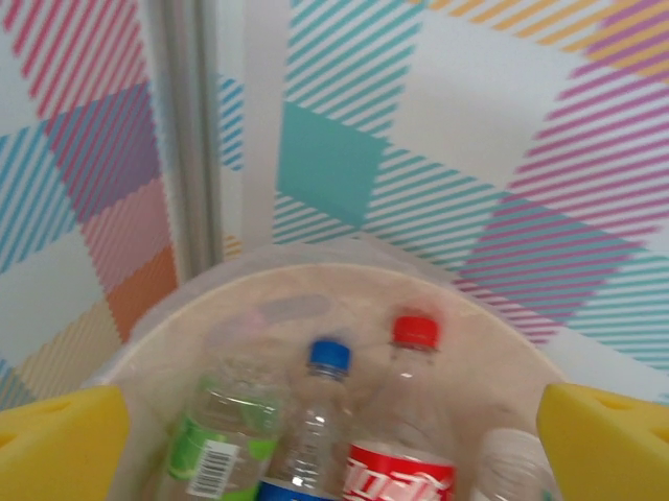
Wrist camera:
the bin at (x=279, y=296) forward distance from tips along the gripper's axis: 15.4 centimetres
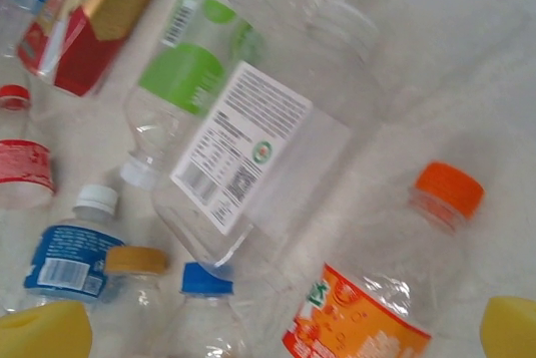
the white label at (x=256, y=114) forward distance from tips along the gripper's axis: 14.5 centimetres
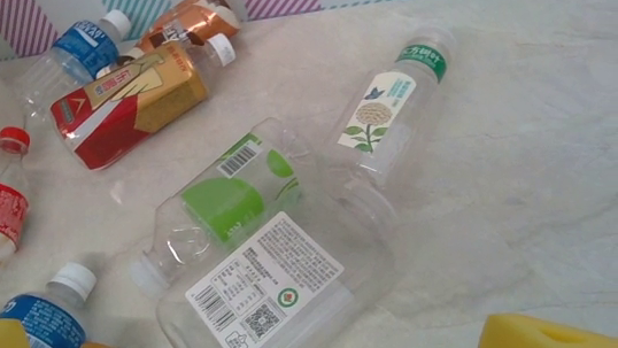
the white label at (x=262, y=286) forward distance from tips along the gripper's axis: 15.1 centimetres
